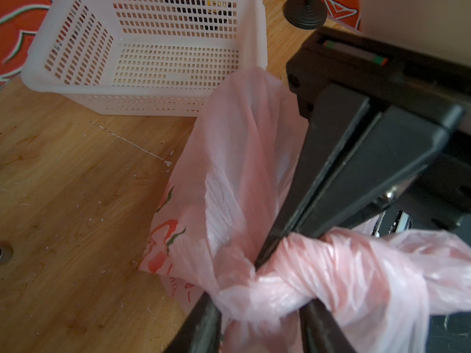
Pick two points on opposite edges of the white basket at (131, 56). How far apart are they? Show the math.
Real span ≈ 35.4 cm
Opposite edges: (27, 58), (267, 58)
Span in pixels = 267 − 27 = 240 px
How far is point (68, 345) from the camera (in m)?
0.264
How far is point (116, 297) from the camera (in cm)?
28.6
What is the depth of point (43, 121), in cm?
37.2
